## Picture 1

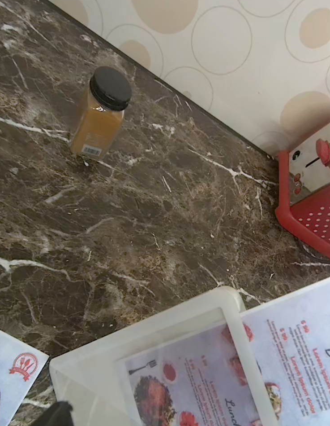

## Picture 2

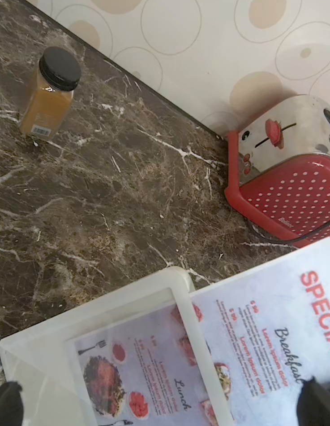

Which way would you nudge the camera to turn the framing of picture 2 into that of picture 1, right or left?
left
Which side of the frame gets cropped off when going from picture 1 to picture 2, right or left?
left
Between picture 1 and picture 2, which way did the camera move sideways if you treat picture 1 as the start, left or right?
right
